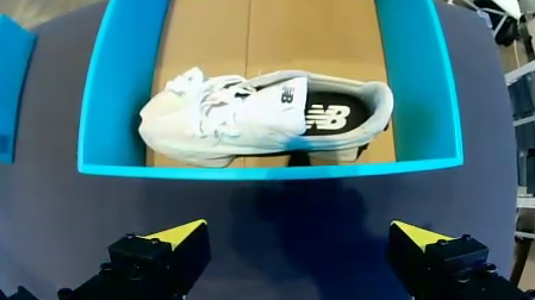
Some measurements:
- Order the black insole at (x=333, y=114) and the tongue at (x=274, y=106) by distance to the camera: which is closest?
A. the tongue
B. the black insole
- A
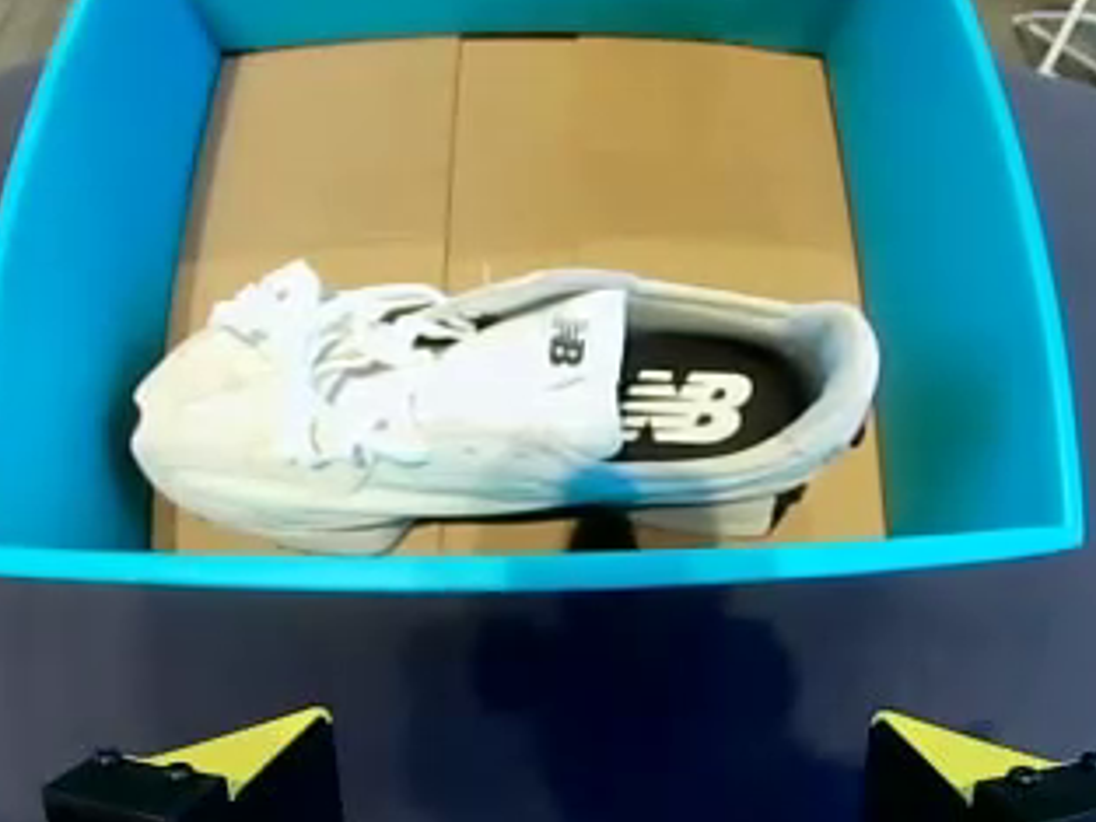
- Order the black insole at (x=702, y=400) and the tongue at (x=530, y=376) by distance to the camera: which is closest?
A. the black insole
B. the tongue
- B
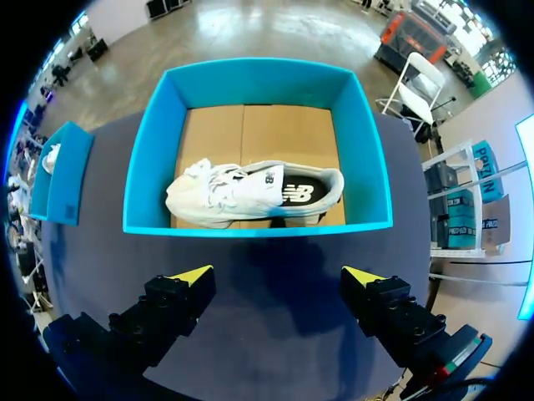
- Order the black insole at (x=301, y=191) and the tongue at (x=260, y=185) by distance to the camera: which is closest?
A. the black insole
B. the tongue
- B
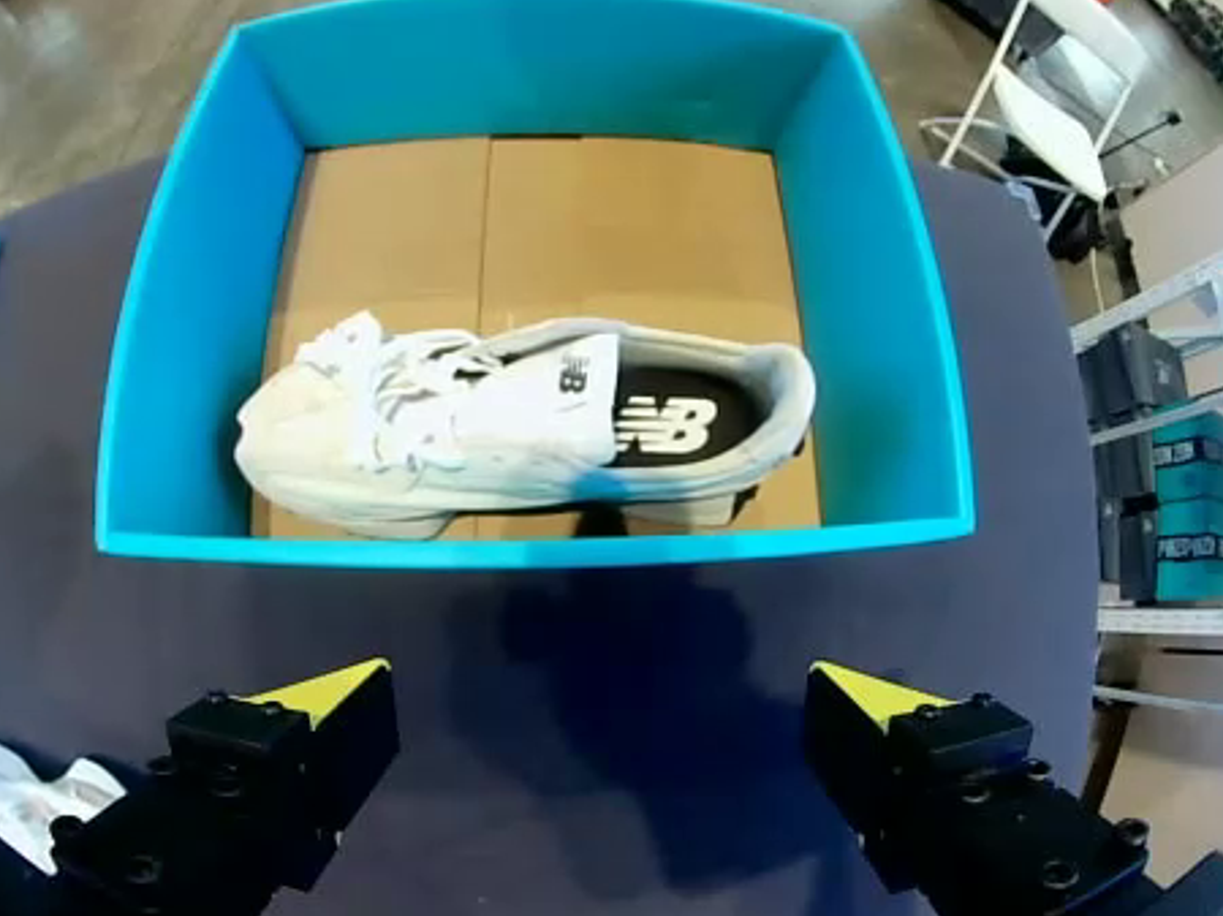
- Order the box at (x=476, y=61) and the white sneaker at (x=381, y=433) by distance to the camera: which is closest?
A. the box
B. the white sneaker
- B
